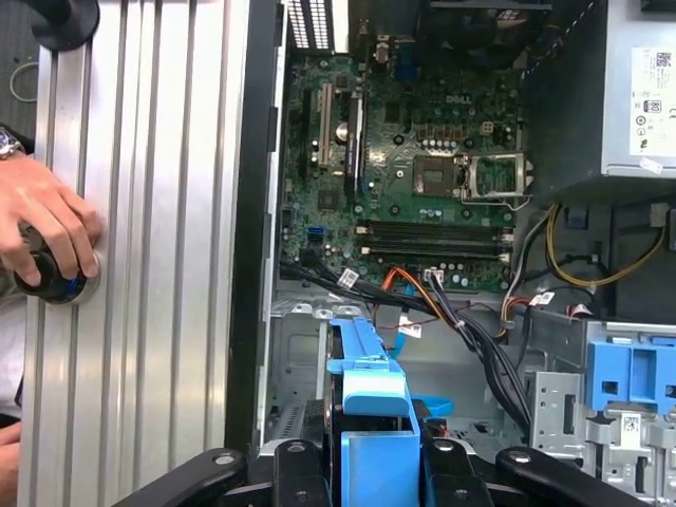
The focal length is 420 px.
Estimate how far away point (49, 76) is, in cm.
48.0
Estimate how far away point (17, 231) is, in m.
0.40
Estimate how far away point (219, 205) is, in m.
0.47
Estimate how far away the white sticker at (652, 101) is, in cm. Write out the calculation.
Real span ≈ 7.7 cm
Endpoints: (652, 48), (652, 155)
Span in pixels = 155 - 48 = 107 px
Distance = focal length · real span / span in pixels = 420 · 7.7 / 107 = 30.2 cm
